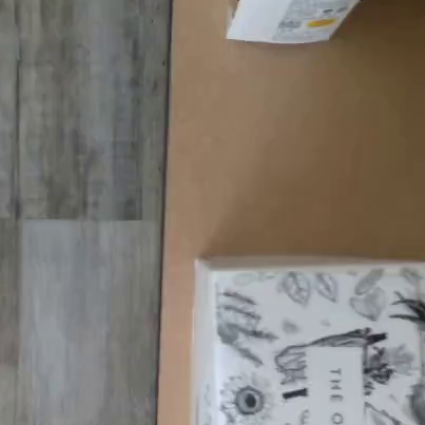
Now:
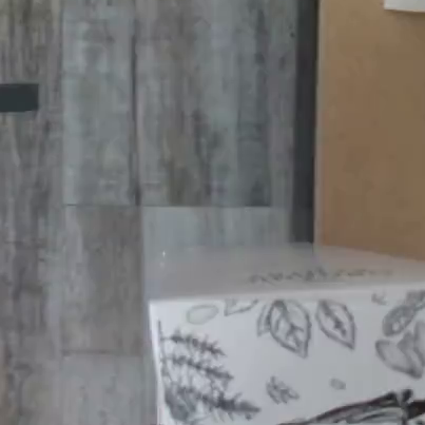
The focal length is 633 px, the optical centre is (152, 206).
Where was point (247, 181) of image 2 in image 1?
[121, 197]
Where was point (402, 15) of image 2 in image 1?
[240, 42]
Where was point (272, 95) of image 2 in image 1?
[145, 117]
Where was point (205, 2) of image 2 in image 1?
[84, 31]
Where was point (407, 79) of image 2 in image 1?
[244, 99]
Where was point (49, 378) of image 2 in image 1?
out of view
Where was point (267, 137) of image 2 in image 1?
[140, 156]
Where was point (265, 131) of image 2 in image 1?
[138, 150]
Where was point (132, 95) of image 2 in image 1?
[15, 115]
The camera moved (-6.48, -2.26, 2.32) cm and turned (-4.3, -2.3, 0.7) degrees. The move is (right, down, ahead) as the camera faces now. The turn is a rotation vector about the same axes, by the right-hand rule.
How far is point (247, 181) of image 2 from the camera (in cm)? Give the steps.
In image 1: (121, 197)
Lens distortion: small
Corrected for the turn = (121, 197) rotated by (4.3, 2.3, -0.7) degrees = (146, 150)
Disparity in x = 146 − 247 = -101 px
Pixels from centre = 146 − 152 = -6 px
Depth = (focal length × move right − pixels from centre × move ahead) / disparity = (633 × (-6.48) − (-6) × 2.32) / (-101) = (-4101.84 − (-13.92)) / (-101) = -4087.92 / (-101) = 40.5 cm
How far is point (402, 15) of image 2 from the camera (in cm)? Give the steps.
In image 1: (240, 42)
Lens distortion: small
Corrected for the turn = (240, 42) rotated by (4.3, 2.3, -0.7) degrees = (266, -12)
Disparity in x = 266 − 402 = -136 px
Pixels from centre = 266 − 152 = 114 px
Depth = (focal length × move right − pixels from centre × move ahead) / disparity = (633 × (-6.48) − 114 × 2.32) / (-136) = (-4101.84 − 264.48) / (-136) = -4366.32 / (-136) = 32.1 cm
